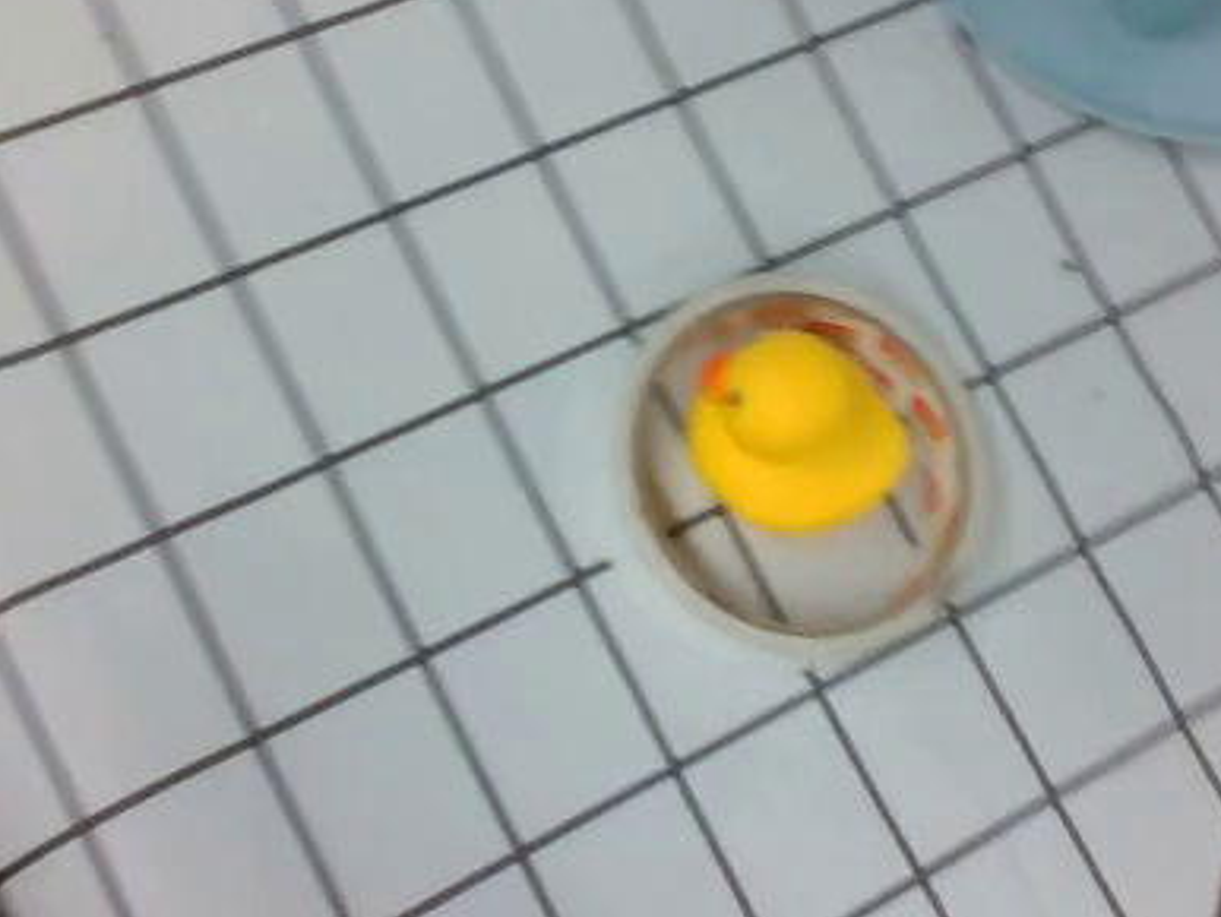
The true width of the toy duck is 44mm.
